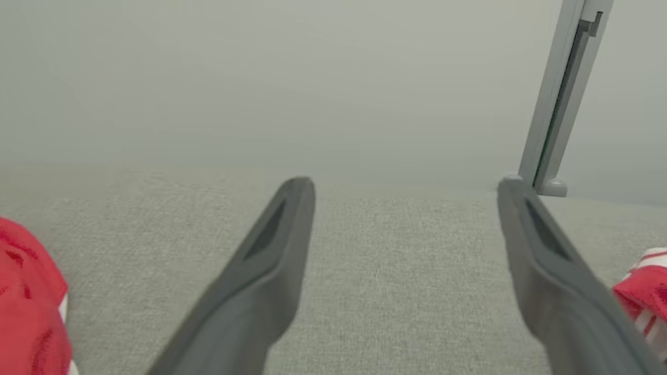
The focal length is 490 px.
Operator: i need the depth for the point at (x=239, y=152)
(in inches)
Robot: 30.1 inches.
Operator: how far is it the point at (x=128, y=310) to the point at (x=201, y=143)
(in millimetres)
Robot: 495 millimetres.
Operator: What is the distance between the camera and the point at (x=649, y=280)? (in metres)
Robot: 0.208 metres.
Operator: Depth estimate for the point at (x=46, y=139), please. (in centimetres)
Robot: 79.3 centimetres.
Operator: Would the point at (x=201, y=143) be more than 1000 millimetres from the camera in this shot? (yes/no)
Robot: No.
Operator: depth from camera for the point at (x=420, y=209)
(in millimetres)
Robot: 405 millimetres.
